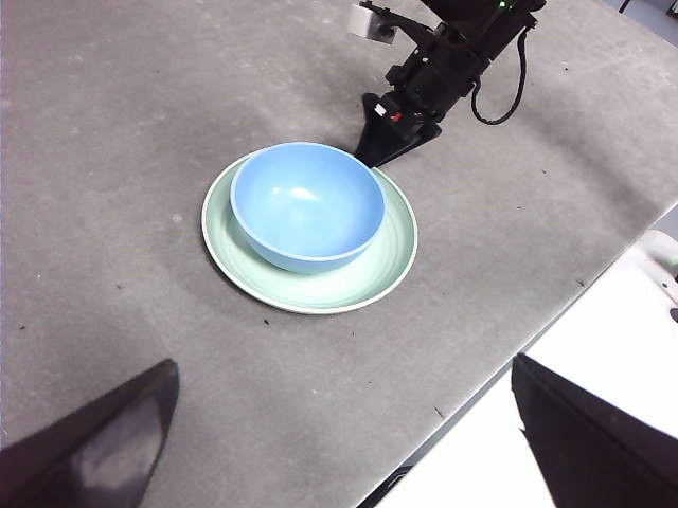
Question: What lateral offset separates the green plate at x=387, y=249 from the gripper's fingertips?
Answer: 1.5in to the right, approximately.

Question: What lateral offset separates the blue bowl at x=307, y=201 from the gripper's fingertips?
Answer: 1.6in to the left, approximately.

Question: How far does the blue bowl at x=307, y=201 lie from the point of view of this shot?
Answer: 18.8in or so.

Question: The green plate at x=387, y=249 — how far ahead of the fingertips along the approach axis?
Answer: About 12.9in, forward only.

